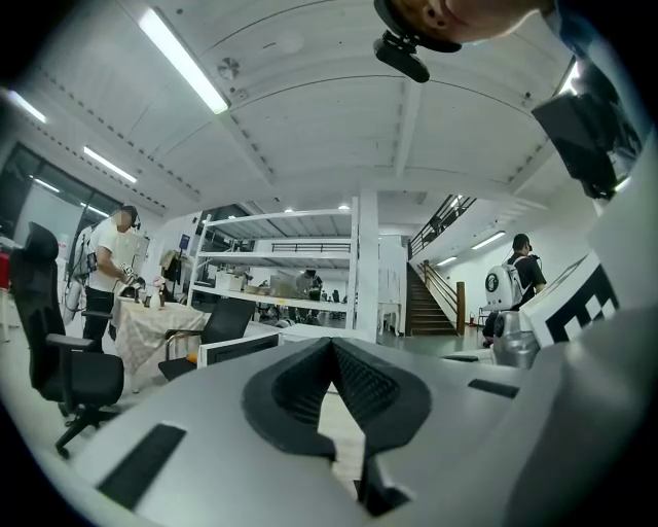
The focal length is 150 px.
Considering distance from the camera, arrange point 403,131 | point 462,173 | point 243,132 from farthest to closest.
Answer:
point 462,173
point 243,132
point 403,131

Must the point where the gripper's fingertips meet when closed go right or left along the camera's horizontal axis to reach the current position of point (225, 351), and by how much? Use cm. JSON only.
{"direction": "left", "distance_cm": 32.5}

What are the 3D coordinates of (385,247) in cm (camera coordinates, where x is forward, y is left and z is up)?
(376.7, -141.4, 40.3)

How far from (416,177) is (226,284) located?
2.903m

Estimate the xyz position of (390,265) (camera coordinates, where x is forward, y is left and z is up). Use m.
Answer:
(3.623, -1.489, -0.037)

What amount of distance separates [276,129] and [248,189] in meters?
1.266

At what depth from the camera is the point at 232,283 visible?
1829 mm

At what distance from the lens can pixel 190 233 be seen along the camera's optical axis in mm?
3833

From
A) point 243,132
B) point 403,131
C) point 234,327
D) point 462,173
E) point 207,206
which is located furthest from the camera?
point 207,206

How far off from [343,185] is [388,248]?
7.375 ft

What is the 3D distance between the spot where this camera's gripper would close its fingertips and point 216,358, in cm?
47.7

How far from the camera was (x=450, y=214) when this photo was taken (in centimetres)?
375.4

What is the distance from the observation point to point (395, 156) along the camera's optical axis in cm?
168.2

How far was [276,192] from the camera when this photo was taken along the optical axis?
2.289 m

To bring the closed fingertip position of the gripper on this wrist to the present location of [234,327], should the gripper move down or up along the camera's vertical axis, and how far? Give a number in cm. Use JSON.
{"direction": "down", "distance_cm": 44.0}

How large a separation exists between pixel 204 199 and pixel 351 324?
3659 mm

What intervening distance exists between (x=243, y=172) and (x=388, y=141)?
2.182 metres

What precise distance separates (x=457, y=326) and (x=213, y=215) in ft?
26.316

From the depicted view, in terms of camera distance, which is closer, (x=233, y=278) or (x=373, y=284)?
(x=373, y=284)

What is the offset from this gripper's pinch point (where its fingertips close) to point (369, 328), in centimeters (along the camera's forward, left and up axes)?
(136.4, -40.3, -60.8)

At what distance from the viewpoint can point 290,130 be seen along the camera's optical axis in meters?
1.452

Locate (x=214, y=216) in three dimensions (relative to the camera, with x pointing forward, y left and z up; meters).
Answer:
(4.735, 4.125, 1.692)

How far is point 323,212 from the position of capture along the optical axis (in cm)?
137.8

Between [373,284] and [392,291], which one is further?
[392,291]

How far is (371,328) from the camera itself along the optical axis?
147.0cm

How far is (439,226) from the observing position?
446.9 centimetres

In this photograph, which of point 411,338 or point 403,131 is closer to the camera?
point 403,131
